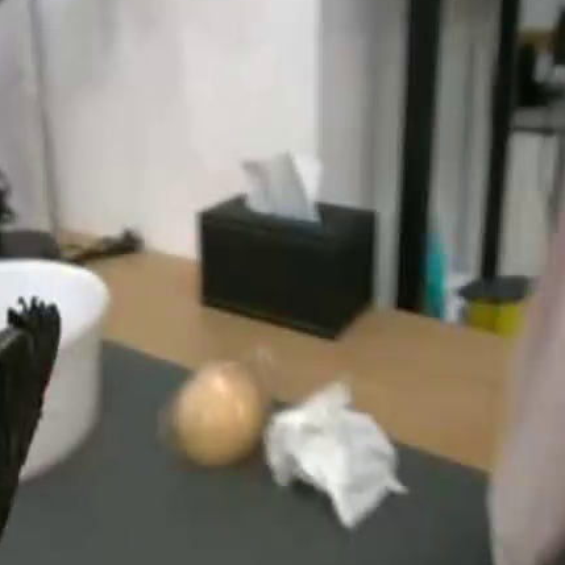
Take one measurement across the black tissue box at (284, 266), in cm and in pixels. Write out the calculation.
Real size ≈ 22.1 cm
Opposite edges: (200, 259), (372, 275)
Size in the image = √((372 - 200)² + (275 - 259)²) = 173 px
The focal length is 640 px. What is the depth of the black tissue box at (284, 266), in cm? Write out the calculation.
Distance from the camera = focal length × real size / size in the image = 640 × 22.1 / 173 = 81.8 cm
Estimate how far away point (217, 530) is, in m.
0.514
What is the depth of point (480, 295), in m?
1.064
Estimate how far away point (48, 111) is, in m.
1.107
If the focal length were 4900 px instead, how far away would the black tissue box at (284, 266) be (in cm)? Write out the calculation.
Distance from the camera = focal length × real size / size in the image = 4900 × 22.1 / 173 = 626.0 cm
